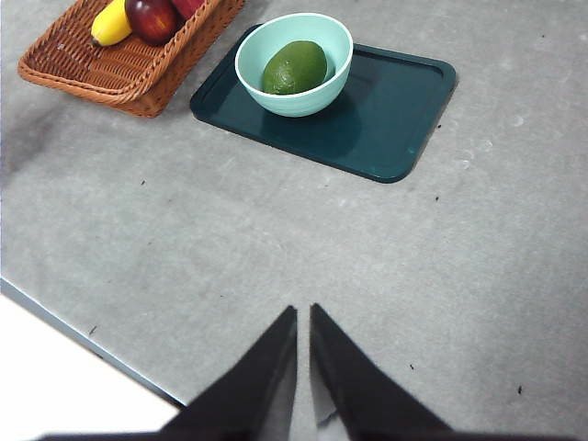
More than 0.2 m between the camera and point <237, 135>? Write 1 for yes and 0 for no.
1
